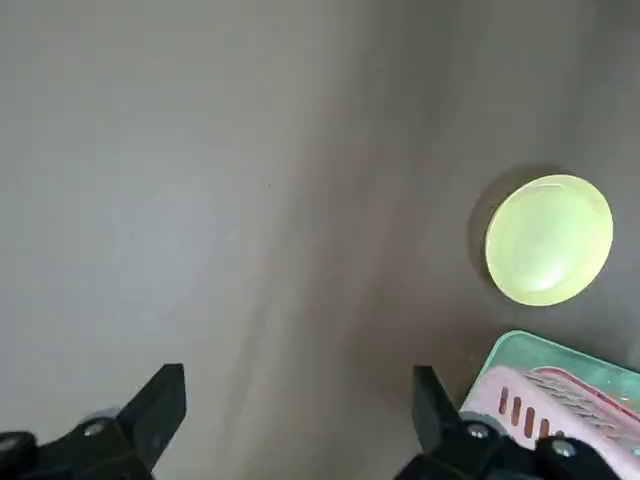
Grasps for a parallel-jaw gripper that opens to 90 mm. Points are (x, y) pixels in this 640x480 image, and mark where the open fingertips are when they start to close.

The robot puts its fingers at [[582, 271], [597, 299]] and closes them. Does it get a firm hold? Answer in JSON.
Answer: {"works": false, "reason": "finger_hits_object"}

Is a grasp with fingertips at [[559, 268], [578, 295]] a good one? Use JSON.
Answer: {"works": true}

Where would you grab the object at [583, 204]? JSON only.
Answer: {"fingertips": [[560, 201], [574, 169]]}

